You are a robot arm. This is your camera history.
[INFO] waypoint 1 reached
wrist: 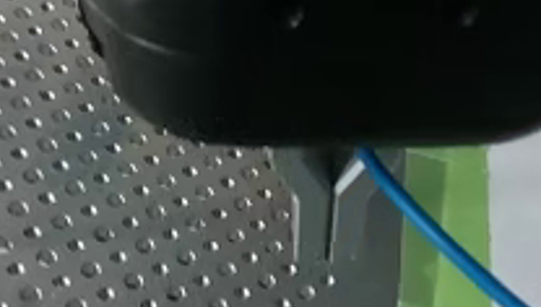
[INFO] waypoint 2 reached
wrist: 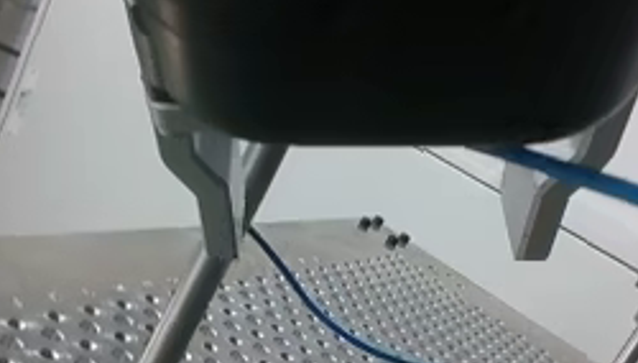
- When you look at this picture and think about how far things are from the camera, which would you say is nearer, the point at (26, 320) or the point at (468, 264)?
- The point at (26, 320).
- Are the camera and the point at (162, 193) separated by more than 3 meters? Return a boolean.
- false
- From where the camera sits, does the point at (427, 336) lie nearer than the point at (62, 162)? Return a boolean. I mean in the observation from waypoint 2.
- true
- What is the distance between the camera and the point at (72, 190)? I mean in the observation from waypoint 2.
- I'd estimate 1.546 meters.
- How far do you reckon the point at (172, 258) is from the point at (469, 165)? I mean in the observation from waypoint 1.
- Just about 0.187 meters.
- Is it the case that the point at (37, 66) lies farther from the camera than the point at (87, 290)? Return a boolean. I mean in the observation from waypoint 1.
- true
